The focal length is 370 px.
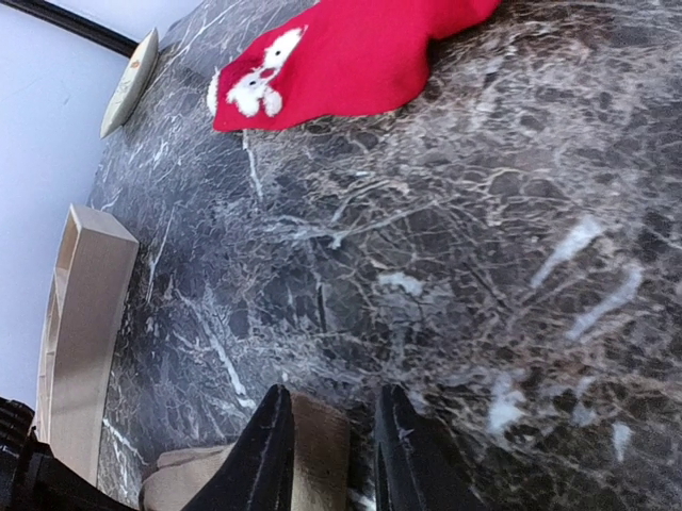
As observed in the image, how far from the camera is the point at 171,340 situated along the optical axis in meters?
0.199

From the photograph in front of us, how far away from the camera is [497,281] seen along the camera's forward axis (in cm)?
8.7

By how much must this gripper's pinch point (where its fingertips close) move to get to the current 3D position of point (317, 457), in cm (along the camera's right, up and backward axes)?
(-0.5, -3.4, -2.4)

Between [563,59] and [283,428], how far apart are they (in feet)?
0.399

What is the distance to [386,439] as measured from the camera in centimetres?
6.5

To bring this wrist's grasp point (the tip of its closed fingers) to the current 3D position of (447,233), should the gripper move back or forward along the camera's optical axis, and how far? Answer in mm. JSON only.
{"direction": "forward", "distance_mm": 20}

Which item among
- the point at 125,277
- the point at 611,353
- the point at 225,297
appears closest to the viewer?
the point at 611,353

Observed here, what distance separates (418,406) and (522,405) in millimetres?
29

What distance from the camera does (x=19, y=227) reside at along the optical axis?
512 millimetres

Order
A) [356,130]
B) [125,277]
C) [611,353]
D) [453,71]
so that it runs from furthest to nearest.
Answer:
[125,277] > [356,130] > [453,71] > [611,353]

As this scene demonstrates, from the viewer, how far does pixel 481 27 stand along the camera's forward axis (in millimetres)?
104

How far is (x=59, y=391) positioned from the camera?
0.243 metres

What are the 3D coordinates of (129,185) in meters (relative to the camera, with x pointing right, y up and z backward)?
(-0.218, 0.077, -0.351)

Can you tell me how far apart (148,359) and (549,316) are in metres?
0.232

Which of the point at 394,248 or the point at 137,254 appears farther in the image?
the point at 137,254

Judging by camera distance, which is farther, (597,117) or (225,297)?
(225,297)

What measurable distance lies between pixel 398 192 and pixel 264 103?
0.291ft

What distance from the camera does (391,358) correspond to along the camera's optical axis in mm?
103

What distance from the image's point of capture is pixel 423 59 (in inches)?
4.02

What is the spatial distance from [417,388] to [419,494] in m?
0.055

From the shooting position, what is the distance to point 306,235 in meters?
0.139

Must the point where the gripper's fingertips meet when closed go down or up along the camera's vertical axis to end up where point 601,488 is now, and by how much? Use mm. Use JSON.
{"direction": "down", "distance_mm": 23}

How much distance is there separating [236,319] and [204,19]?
0.372 m

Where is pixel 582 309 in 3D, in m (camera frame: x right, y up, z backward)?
(0.059, -0.012, -0.071)

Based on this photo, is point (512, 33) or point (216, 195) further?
point (216, 195)

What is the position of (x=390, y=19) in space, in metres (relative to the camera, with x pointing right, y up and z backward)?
(0.020, 0.078, -0.102)

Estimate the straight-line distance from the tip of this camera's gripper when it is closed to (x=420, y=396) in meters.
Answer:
0.028
